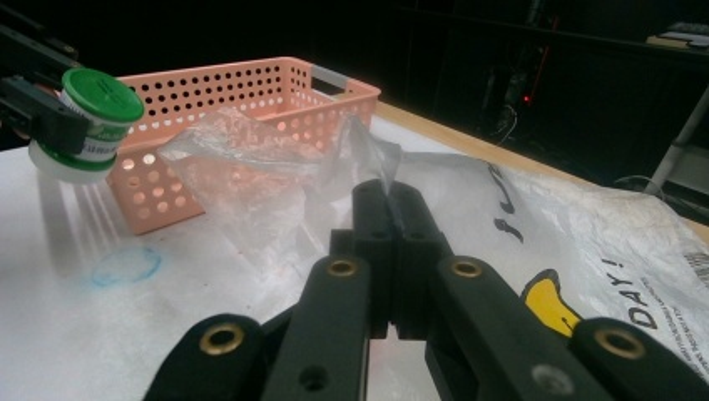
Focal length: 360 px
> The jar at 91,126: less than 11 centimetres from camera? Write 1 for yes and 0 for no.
0
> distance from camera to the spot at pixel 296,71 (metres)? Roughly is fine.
Roughly 0.54 metres
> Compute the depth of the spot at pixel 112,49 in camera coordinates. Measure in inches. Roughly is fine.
Roughly 36 inches
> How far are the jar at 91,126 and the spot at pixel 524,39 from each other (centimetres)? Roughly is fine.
Roughly 111 centimetres
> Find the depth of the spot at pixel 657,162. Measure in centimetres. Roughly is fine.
Roughly 137 centimetres
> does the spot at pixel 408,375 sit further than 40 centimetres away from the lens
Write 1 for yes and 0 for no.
0
